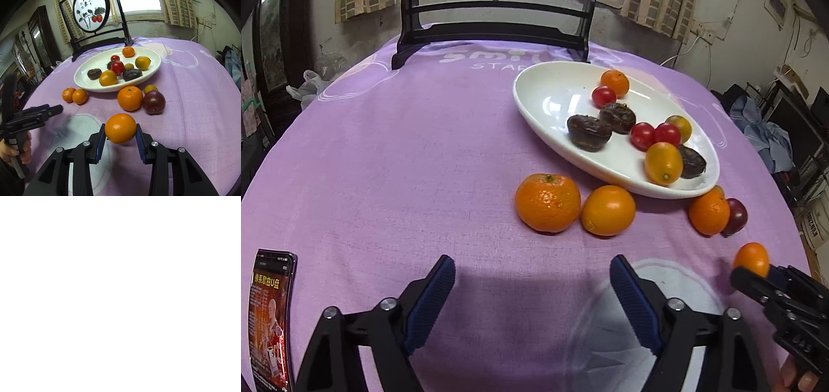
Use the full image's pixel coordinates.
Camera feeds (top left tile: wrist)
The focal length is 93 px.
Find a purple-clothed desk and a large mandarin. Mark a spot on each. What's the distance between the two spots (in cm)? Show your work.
Purple-clothed desk: pixel (196, 105), depth ≈ 13.5 cm
Large mandarin: pixel (130, 98), depth ≈ 14.9 cm
Offset across the image ≈ 13.0 cm
Depth offset = 14.9 - 13.5 = 1.4 cm
Total distance = √(offset across the image² + depth offset²) = √(13.0² + 1.4²) = 13.1 cm
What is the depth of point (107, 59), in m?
0.325
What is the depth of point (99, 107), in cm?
19.0
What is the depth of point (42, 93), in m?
0.314
